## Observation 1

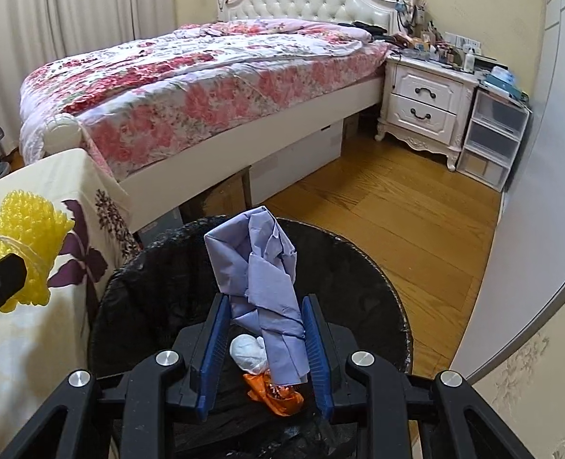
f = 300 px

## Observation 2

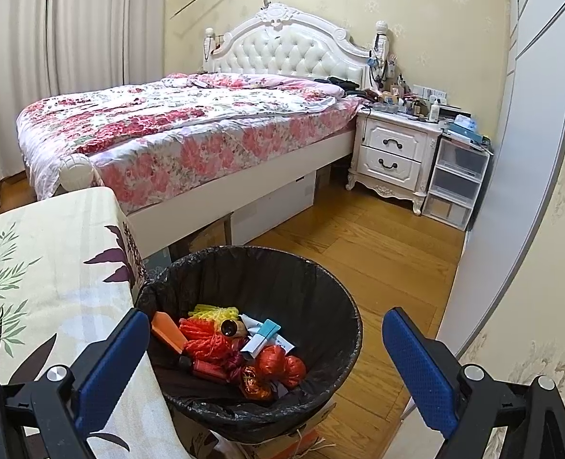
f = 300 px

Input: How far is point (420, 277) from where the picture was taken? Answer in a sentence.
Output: It's roughly 127.1 cm from the lens.
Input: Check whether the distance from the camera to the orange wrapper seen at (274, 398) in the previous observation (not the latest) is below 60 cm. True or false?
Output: true
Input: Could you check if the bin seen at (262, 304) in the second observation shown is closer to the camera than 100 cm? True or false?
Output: true
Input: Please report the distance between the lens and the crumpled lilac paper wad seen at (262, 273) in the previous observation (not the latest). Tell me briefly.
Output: About 11.6 cm.
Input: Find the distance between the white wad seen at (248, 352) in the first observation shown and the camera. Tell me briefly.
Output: Roughly 29.0 cm.
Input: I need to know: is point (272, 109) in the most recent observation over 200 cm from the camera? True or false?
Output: false
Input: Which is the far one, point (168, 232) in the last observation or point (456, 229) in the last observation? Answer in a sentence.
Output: Point (456, 229) in the last observation is the more distant one.
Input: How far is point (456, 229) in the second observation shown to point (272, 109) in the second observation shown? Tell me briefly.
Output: roughly 134.6 cm
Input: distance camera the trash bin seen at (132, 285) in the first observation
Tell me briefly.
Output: About 26.6 cm from the camera.
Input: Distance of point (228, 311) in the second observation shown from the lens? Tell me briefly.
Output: Roughly 42.6 cm.
